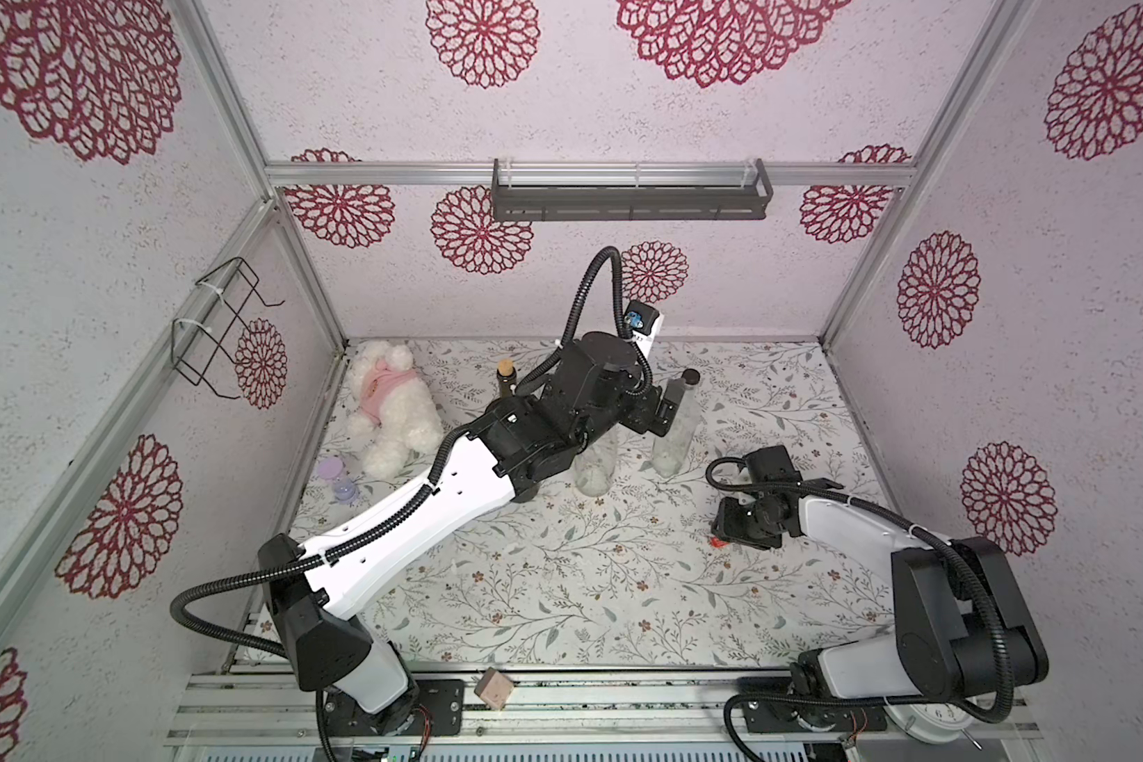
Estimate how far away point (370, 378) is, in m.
1.043
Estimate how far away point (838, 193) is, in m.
1.003
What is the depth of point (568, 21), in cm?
77.7
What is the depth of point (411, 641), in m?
0.817
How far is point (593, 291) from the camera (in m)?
0.467
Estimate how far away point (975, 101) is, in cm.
83.8
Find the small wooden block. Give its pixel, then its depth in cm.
(495, 690), 75.4 cm
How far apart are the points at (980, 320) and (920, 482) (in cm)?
31.9
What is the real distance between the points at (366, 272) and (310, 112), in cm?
32.7
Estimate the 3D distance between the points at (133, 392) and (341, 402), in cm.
47.1
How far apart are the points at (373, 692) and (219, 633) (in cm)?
21.1
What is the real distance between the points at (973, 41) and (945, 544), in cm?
79.9
